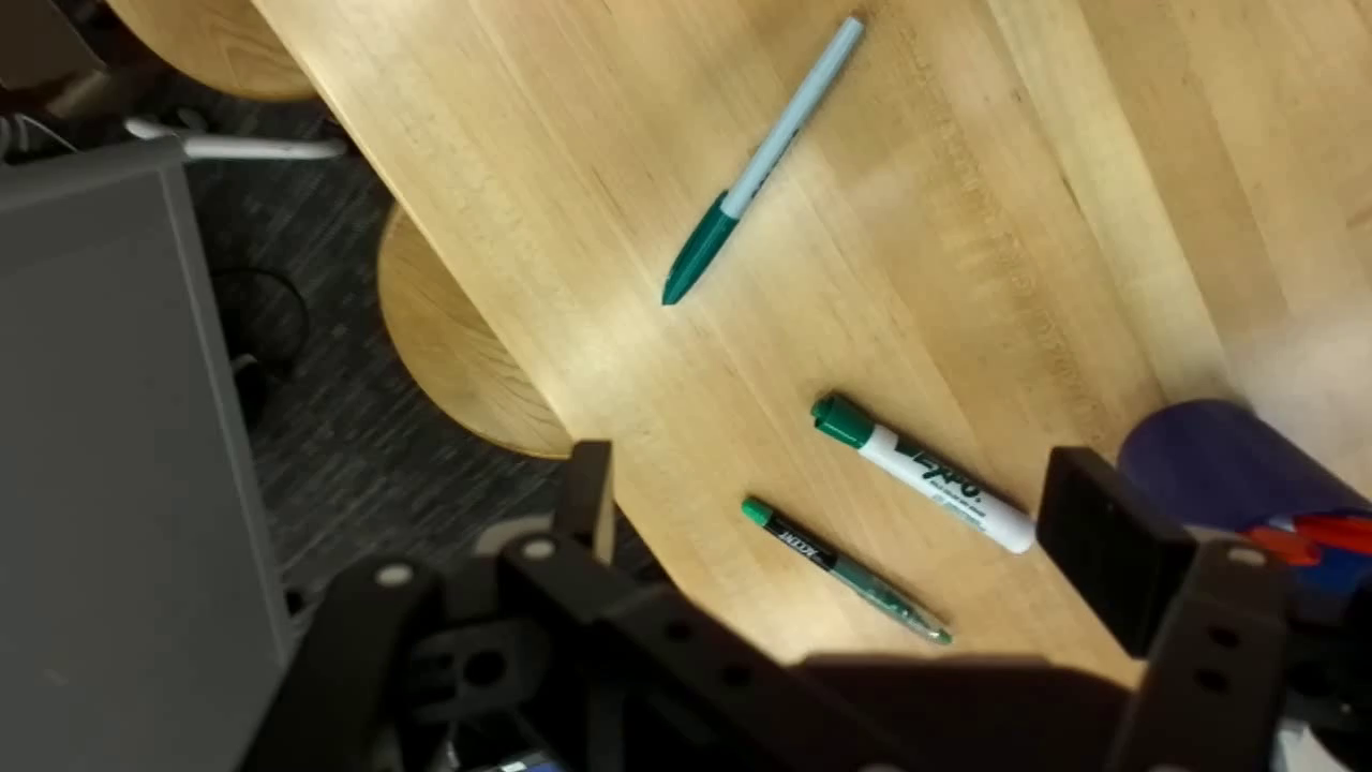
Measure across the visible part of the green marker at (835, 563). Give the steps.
True span ≈ 13.7 cm
Edge pixels: (743, 502), (951, 642)
Apparent span = √((951 - 743)² + (642 - 502)²) = 251 px
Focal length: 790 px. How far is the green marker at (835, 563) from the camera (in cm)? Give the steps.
Depth = focal length · true span / apparent span = 790 · 13.7 / 251 = 43.1 cm
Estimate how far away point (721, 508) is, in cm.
42.1
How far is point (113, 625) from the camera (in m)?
1.277
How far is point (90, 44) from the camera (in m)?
1.336
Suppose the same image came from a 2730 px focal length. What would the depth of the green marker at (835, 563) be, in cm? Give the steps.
Depth = focal length · true span / apparent span = 2730 · 13.7 / 251 = 149.0 cm
